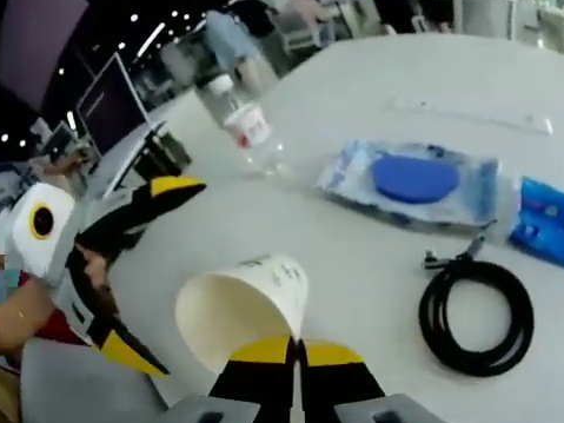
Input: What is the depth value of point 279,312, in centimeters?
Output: About 10.6 centimeters.
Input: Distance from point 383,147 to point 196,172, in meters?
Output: Roughly 0.423 meters.
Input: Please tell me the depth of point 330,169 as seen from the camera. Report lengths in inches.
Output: Roughly 12.3 inches.
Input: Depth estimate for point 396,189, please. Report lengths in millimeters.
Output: 254 millimeters from the camera.
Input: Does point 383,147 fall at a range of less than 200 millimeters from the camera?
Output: no
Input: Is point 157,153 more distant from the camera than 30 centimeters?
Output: yes
